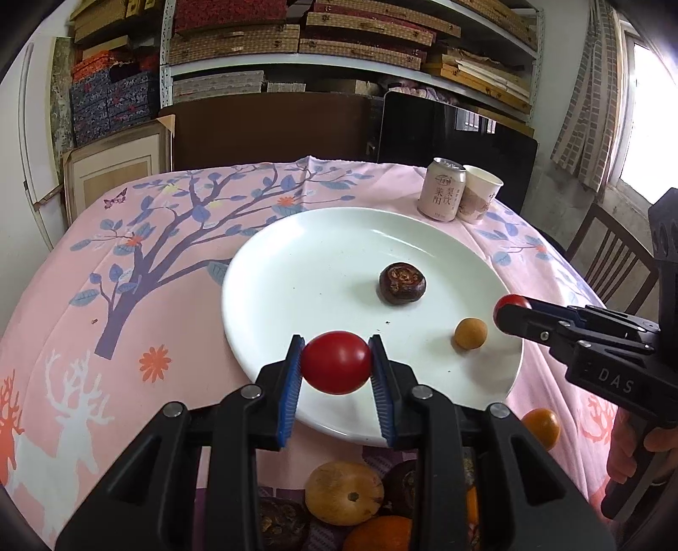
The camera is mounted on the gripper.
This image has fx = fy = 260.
### Okay, pixel x=281, y=176 versus pixel x=332, y=149: which one's closer to the camera?
Pixel x=281, y=176.

### Is distance camera to pixel x=525, y=393 smaller than 8 cm? (Y/N)
N.

### Pixel x=359, y=422 is how far from the camera?
13.5 cm.

### how far away is pixel x=239, y=228 from the camera in this shot
30.7 cm.

### Find the distance between pixel x=458, y=165 and the camera.
35.1 cm.

### How far into the scene is pixel x=387, y=429, counting from the camera?
6.9 cm.

